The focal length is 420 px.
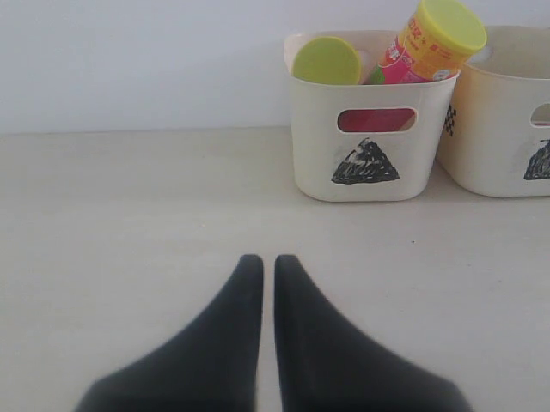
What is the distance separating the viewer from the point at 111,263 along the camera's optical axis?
410 millimetres

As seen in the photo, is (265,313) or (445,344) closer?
(265,313)

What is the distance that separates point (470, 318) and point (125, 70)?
55.0cm

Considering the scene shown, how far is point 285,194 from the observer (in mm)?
509

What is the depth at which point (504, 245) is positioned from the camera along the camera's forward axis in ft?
1.38

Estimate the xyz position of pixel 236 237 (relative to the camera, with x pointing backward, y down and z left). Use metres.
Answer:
(-0.440, 0.053, 0.038)

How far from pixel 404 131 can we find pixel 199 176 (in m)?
0.26

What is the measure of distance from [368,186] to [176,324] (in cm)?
24.8

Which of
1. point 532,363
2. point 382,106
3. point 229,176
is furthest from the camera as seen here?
point 229,176

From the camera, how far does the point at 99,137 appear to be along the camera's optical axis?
0.66 meters

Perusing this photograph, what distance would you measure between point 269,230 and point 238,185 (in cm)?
10.1

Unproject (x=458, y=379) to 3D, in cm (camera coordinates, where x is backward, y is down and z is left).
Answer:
(-30.0, 13.6, -13.0)

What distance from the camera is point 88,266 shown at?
40.7 cm

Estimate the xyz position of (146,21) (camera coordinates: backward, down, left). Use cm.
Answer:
(-59.4, -23.0, 17.7)

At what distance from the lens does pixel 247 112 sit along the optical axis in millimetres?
669

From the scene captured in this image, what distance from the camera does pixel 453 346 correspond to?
323 millimetres

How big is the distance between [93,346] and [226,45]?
1.436 ft

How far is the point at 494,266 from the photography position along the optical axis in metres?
0.40

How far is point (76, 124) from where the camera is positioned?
67.8 cm

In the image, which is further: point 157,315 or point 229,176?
point 229,176

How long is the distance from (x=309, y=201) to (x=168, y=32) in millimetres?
322

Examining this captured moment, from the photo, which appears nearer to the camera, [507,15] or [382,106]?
[382,106]

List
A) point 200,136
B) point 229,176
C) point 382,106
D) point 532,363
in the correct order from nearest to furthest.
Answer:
1. point 532,363
2. point 382,106
3. point 229,176
4. point 200,136
